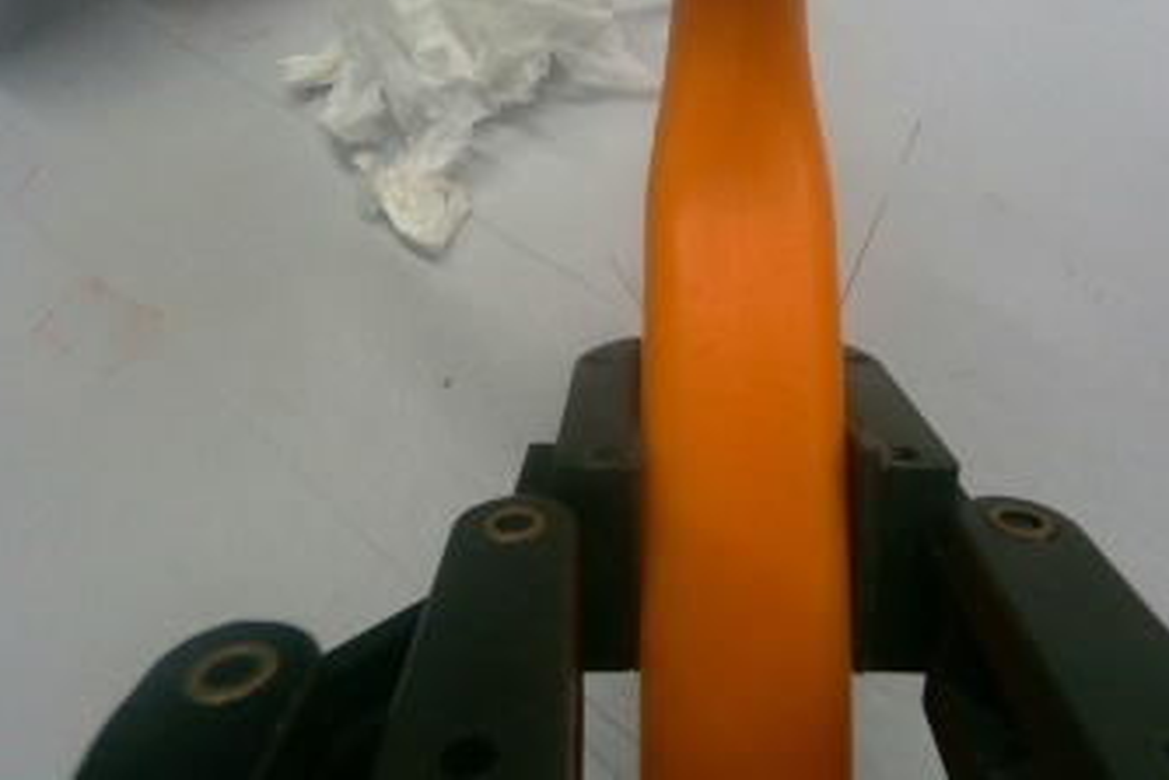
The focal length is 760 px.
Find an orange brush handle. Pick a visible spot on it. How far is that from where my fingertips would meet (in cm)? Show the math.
Where the fingertips would meet: pixel (712, 418), depth: about 11.2 cm
Orange brush handle: pixel (743, 634), depth: about 7.8 cm
Forward = object depth - fingertip depth = 7.8 - 11.2 = -3.4 cm
Right of the fingertips: about 0.0 cm
Down from the fingertips: about 2.0 cm
Straight-line distance = sqrt(forward^2 + right^2 + down^2) = sqrt((-3.4)^2 + 0.0^2 + 2.0^2) = 3.9 cm
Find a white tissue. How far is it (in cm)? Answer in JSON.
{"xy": [449, 40], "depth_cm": 24.8}
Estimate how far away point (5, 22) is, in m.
0.350
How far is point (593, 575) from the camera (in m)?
0.079
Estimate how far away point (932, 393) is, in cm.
18.9
